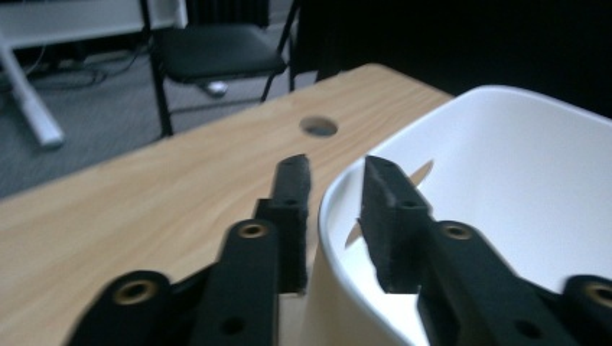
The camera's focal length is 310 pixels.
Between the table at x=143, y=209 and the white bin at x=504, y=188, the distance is 29 cm.
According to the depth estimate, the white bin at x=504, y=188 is 23 cm from the camera.
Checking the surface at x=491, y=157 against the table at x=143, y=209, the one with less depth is the surface at x=491, y=157.
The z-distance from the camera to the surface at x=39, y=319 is 20 cm.
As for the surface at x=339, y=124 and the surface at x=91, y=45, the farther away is the surface at x=91, y=45.
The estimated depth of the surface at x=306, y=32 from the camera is 136 cm.
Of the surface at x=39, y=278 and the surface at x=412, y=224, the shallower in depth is the surface at x=412, y=224.
